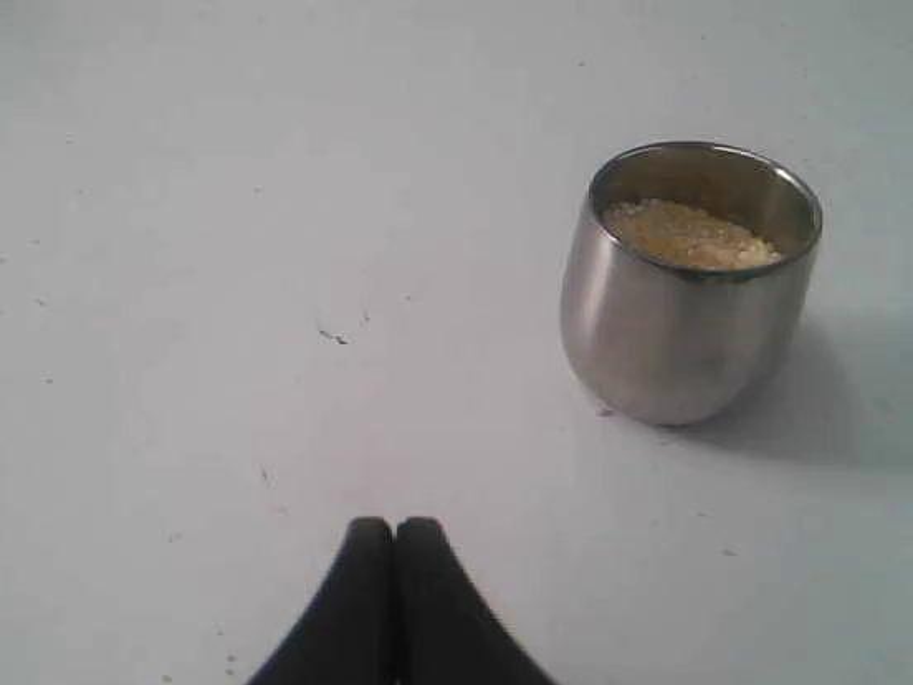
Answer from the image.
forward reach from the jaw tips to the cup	114 millimeters
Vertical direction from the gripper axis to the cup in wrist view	up
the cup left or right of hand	right
